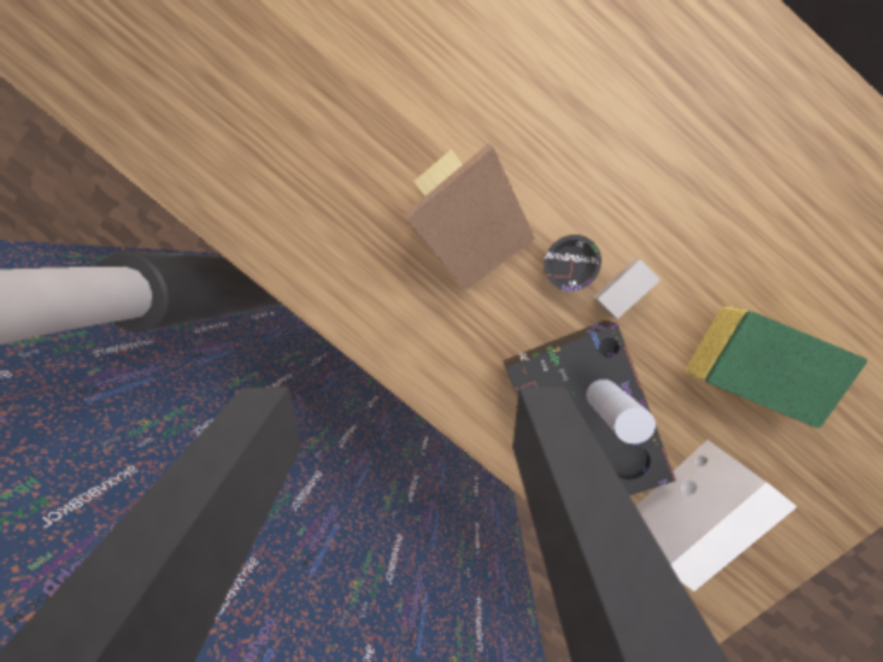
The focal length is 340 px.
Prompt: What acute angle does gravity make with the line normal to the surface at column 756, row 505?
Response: 1 degree

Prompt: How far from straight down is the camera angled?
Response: 12 degrees

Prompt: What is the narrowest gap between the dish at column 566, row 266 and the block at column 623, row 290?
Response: 0.6 in

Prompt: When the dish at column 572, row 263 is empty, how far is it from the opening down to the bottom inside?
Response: 0.4 in

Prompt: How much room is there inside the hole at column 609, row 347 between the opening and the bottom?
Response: 0.4 in

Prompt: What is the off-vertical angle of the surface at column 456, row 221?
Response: 46 degrees

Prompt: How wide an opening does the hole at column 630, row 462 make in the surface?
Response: 1.6 in

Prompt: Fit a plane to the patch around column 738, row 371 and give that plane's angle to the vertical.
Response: 90 degrees

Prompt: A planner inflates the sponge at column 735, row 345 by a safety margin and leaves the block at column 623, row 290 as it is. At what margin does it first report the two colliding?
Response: 2.9 in

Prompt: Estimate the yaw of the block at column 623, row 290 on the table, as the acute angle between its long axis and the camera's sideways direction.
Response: 46 degrees

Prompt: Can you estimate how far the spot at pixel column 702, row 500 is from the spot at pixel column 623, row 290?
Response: 8.6 in

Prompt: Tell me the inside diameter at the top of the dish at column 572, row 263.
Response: 1.8 in

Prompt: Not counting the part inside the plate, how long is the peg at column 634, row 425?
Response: 2.7 in

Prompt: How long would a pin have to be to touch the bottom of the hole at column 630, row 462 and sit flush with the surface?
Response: 0.3 in

